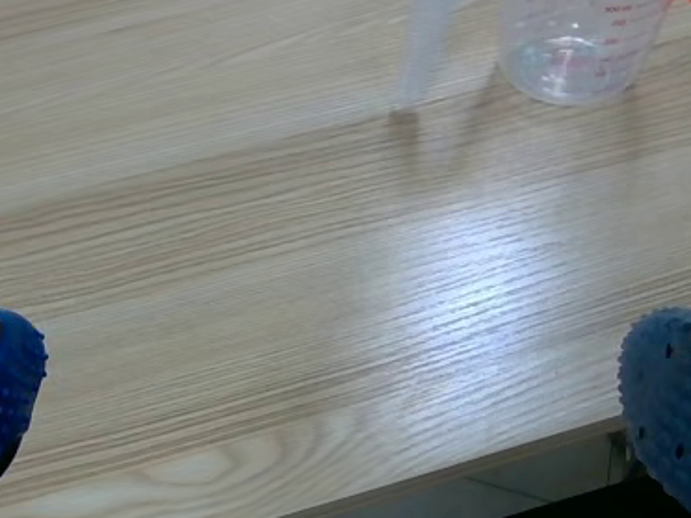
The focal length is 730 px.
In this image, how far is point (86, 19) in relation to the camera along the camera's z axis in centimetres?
47.6

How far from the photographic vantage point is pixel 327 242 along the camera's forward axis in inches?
13.78

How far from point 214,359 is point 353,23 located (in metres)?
0.250

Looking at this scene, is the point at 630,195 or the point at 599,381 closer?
the point at 599,381

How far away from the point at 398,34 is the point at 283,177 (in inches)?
5.27

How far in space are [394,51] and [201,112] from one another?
120 millimetres

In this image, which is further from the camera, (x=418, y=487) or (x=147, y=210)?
(x=147, y=210)

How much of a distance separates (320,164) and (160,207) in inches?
3.35

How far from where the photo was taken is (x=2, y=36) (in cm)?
46.8

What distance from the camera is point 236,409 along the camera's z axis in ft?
0.964

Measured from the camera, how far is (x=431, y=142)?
0.392 metres

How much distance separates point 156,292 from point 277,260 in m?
0.058

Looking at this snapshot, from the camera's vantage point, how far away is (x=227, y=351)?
312 mm

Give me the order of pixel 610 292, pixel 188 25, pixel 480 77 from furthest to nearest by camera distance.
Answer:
pixel 188 25, pixel 480 77, pixel 610 292

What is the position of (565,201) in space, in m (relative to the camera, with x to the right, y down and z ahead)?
(0.104, -0.027, 0.363)

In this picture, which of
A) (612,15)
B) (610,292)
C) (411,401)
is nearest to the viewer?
(411,401)

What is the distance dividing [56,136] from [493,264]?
0.816ft

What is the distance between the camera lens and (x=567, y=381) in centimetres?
30.1

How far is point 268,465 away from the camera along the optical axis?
0.912 feet

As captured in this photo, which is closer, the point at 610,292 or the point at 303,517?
the point at 303,517

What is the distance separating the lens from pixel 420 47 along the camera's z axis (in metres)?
0.380

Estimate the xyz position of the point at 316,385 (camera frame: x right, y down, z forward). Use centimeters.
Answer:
(-1.2, 5.2, 30.1)

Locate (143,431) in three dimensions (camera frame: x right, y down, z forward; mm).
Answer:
(-82, 70, 288)
